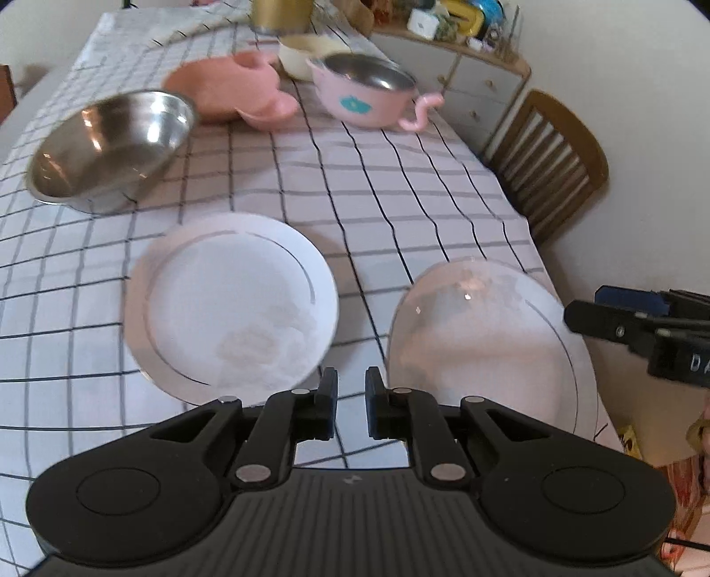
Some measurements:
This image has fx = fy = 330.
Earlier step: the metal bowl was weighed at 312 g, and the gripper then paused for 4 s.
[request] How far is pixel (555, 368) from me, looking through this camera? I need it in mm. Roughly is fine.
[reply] ~253 millimetres
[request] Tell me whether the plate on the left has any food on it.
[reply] The plate on the left is empty.
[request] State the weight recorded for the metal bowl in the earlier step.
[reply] 312 g
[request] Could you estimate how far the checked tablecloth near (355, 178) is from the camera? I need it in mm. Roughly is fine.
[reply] ~337 millimetres
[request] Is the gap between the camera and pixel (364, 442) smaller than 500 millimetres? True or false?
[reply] true
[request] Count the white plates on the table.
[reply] There are two white plates on the table.
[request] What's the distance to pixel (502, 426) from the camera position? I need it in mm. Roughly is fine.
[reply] ~81 millimetres
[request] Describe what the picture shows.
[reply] A black gripper is held over a table with a white checked cloth, on which sit white plates, a shiny metal bowl and pink dishes, with a wooden chair and a cabinet behind.
